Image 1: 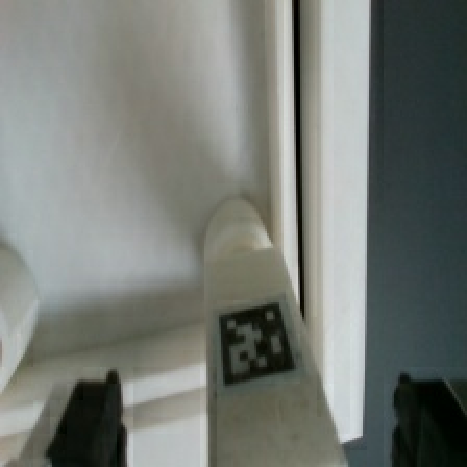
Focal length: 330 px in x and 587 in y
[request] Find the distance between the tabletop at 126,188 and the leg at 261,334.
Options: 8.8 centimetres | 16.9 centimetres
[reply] 8.8 centimetres
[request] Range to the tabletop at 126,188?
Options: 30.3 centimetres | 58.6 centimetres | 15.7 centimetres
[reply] 15.7 centimetres
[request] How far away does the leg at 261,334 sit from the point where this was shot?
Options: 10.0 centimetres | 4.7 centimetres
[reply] 10.0 centimetres
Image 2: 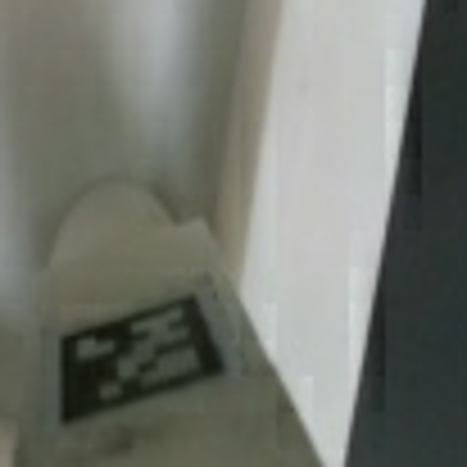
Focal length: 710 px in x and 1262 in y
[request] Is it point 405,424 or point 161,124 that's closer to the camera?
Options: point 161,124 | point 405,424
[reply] point 161,124
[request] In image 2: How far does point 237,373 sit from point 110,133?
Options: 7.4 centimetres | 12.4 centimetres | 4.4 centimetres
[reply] 7.4 centimetres
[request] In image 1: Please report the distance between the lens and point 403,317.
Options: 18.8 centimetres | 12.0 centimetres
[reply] 18.8 centimetres
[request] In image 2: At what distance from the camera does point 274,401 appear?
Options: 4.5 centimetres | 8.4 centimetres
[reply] 8.4 centimetres
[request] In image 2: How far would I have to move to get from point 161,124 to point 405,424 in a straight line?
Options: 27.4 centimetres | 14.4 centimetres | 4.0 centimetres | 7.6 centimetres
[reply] 7.6 centimetres
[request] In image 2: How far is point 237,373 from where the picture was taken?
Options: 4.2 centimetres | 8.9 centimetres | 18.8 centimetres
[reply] 8.9 centimetres
